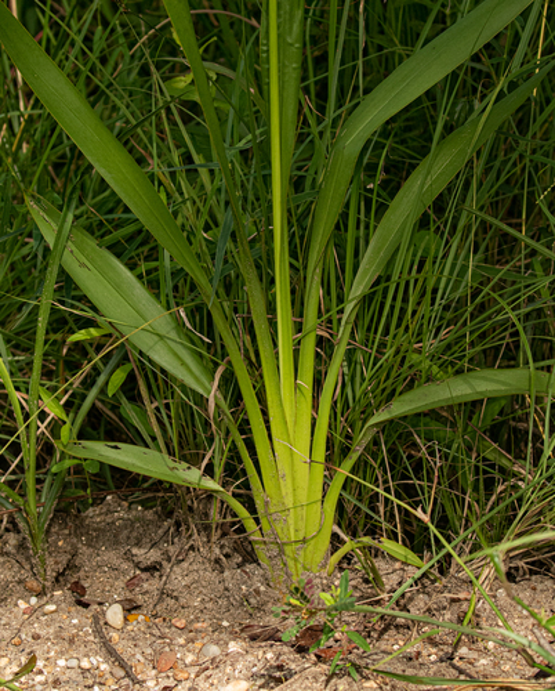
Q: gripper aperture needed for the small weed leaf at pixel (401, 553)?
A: 0.8 centimetres
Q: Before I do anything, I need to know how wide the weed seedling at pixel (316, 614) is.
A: 5.0 centimetres
